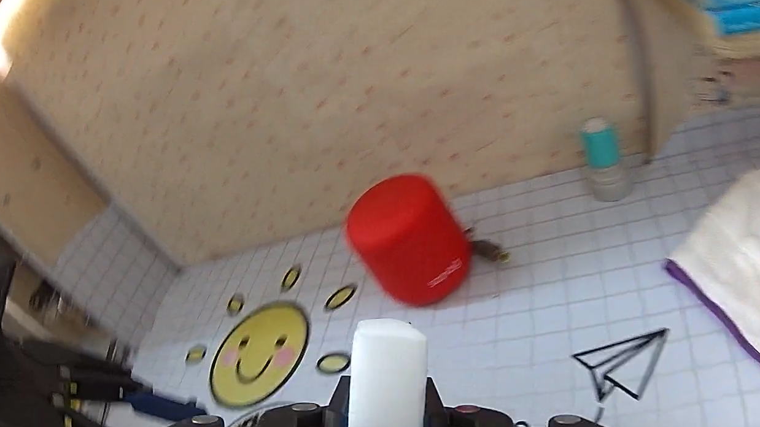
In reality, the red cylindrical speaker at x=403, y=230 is 0.071 m wide.
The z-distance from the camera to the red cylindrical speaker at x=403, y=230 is 0.305 m.
